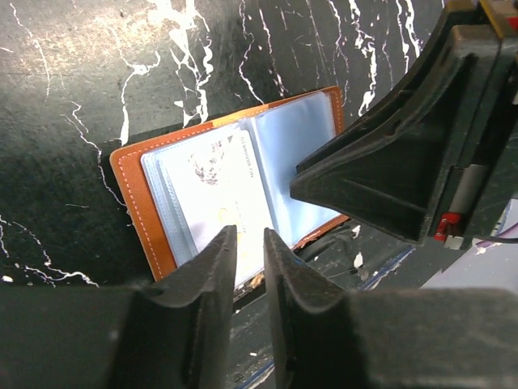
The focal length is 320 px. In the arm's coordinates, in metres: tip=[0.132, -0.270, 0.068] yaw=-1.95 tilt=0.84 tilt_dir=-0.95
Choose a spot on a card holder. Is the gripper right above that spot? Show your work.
Card holder: at (270, 137)
Where the gripper would land: (213, 216)
Gap right in the image ≈ 0.041 m
Gap up in the image ≈ 0.045 m
Image right, in the arm's axes = (cos(yaw), sin(yaw)) = (cos(-1.95), sin(-1.95)) = (-0.370, -0.929)
Image up, in the arm's axes = (-sin(yaw), cos(yaw)) = (0.929, -0.370)
Move = gap right * image right + gap up * image up = 0.041 * (-0.370, -0.929) + 0.045 * (0.929, -0.370) = (0.027, -0.055) m
New position = tip + move = (0.132, -0.270) + (0.027, -0.055) = (0.159, -0.325) m
Distance to move = sqrt(0.027^2 + (-0.055)^2) = 0.061 m
Lined up (within 0.02 m)? 0.061 >= 0.02, so no
